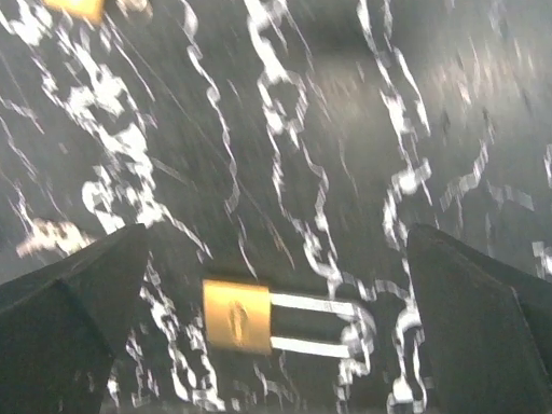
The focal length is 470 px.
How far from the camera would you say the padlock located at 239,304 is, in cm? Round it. Approximately 31 centimeters.
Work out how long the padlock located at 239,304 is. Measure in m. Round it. Around 0.12 meters, longest side.
